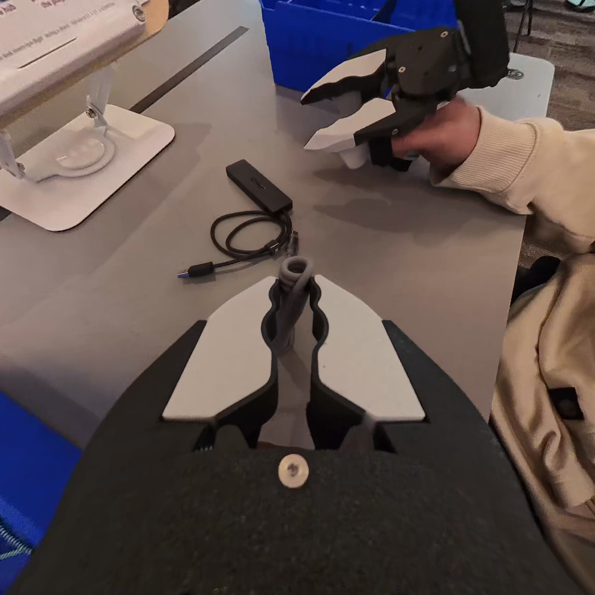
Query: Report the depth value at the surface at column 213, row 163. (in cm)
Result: 35.3 cm
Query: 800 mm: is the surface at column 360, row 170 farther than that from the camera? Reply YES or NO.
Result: NO
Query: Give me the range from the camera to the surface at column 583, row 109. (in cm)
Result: 157.7 cm
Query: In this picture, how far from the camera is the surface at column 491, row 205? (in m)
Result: 0.315 m
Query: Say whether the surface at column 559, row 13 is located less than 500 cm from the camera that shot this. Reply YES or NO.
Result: YES
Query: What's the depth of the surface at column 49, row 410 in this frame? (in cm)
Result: 22.1 cm
